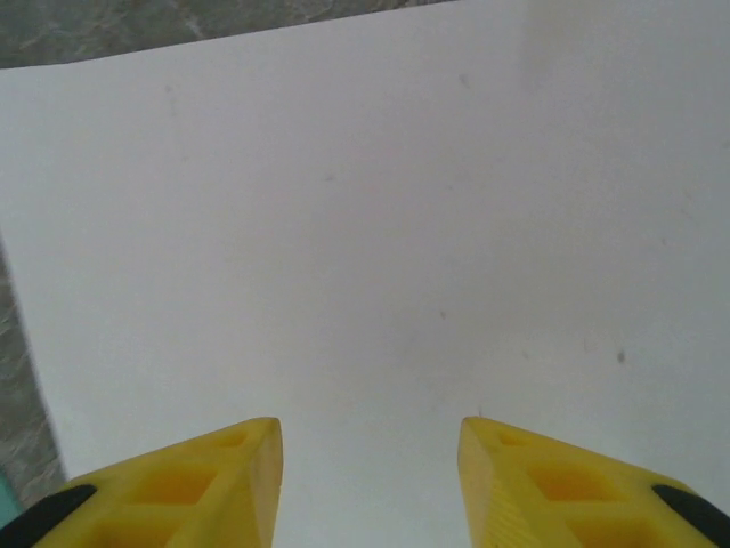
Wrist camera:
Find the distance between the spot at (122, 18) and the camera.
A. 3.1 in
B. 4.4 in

B. 4.4 in

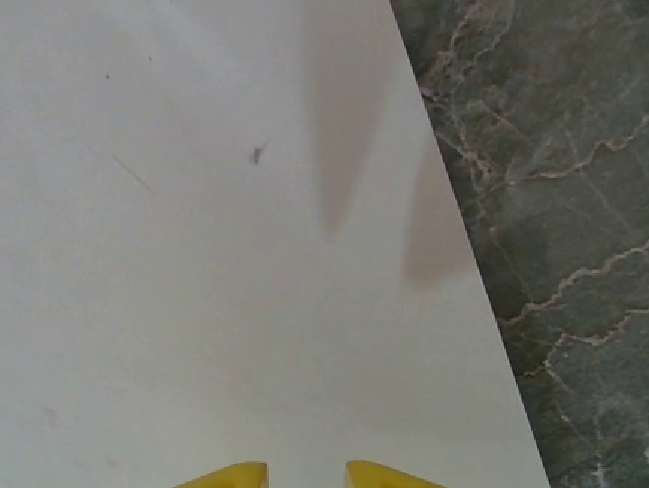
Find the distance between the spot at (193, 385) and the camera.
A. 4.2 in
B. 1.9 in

A. 4.2 in

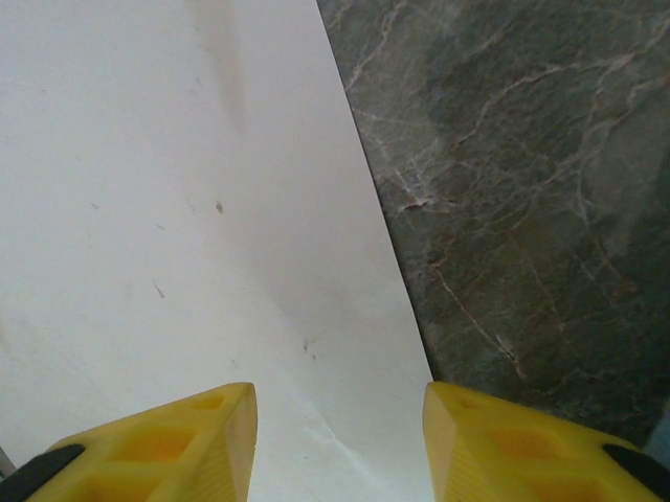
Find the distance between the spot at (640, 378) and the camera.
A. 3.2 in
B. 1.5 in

A. 3.2 in

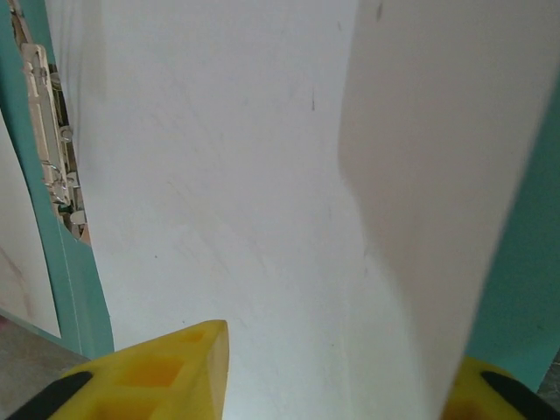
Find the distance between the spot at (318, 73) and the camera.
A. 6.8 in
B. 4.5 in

B. 4.5 in

